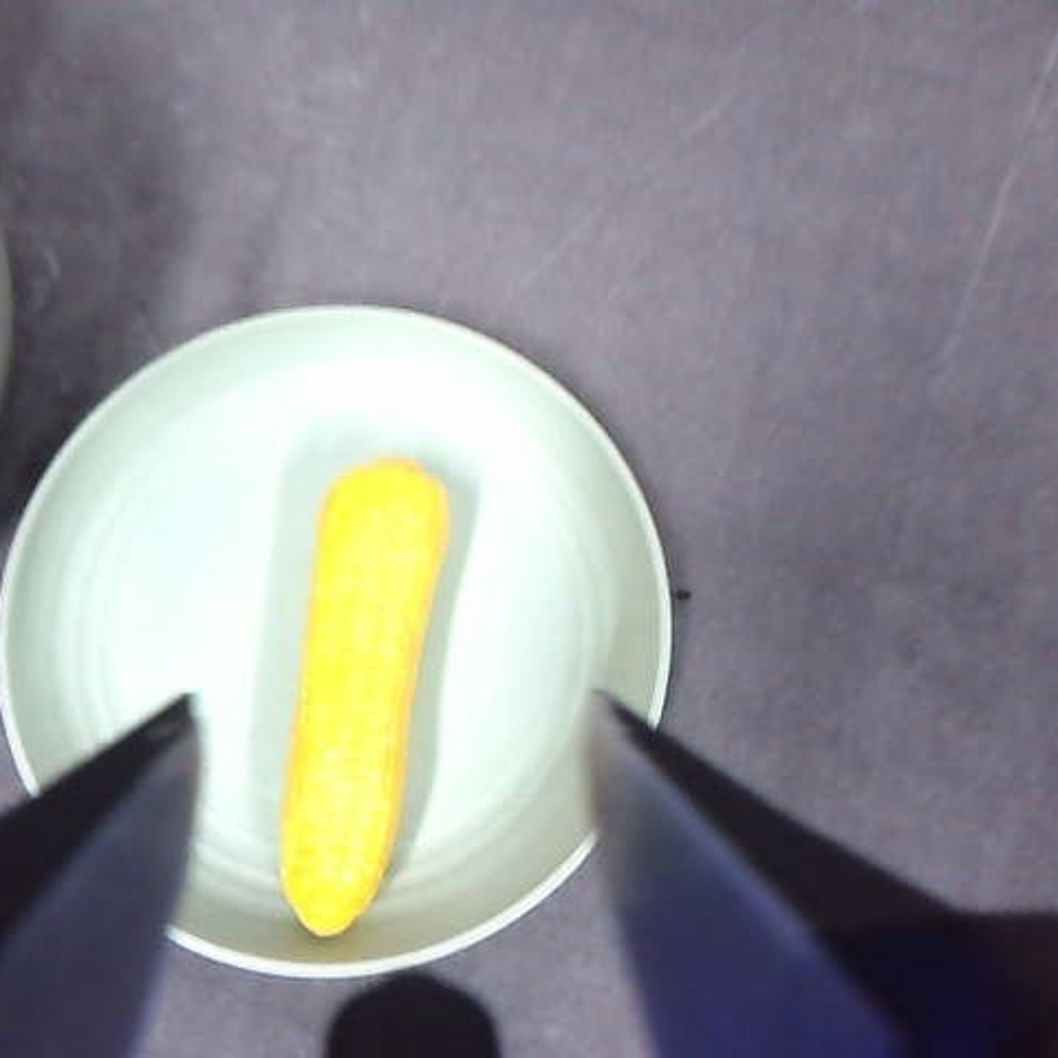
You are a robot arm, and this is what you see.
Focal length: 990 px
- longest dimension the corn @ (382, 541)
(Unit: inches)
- About 5.3 in.
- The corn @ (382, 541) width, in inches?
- About 1.3 in.
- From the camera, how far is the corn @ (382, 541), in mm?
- About 285 mm.
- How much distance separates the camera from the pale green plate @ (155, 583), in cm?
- About 32.3 cm.
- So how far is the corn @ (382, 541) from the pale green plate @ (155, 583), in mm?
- About 85 mm.
